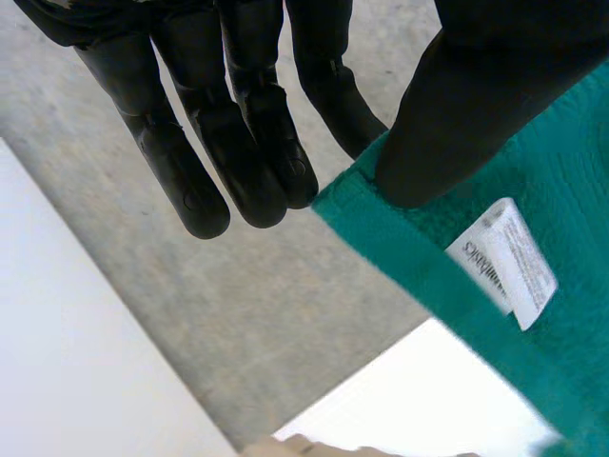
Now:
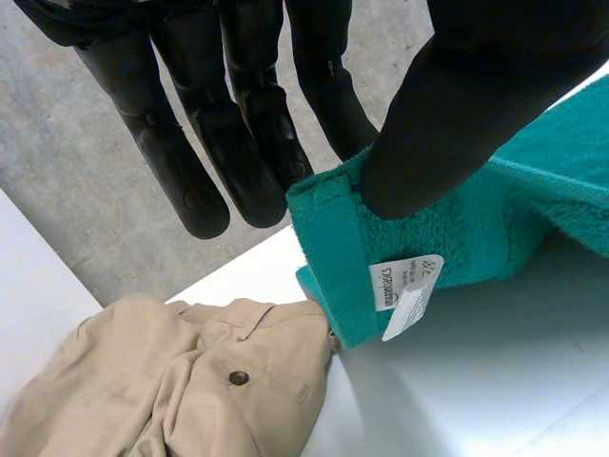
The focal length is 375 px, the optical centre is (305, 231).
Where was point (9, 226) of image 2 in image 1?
[154, 370]
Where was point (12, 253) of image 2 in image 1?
[159, 397]
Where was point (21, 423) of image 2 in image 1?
out of view
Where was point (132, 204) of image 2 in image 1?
[249, 338]
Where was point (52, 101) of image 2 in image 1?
[186, 258]
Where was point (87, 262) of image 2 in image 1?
[211, 393]
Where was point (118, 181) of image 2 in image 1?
[237, 319]
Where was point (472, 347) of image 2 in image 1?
out of view
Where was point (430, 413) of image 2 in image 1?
out of view
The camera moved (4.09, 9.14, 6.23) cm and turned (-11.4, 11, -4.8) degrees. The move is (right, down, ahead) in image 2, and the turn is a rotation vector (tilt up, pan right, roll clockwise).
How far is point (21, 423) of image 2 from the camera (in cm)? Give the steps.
In image 1: out of view, so can't triangulate
Estimated depth ≈ 34.2 cm
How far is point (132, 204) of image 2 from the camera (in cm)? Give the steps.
In image 1: (249, 338)
Lens distortion: small
Corrected for the turn = (249, 338) rotated by (11.4, -11, 4.8) degrees = (170, 256)
Disparity in y = 256 − 204 = 52 px
Pixels from centre = 256 − 231 = 25 px
Depth = (focal length × move down − pixels from centre × move ahead) / disparity = (375 × 9.14 − 25 × 6.23) / 52 = (3427.5 − 155.75) / 52 = 3271.75 / 52 = 62.9 cm
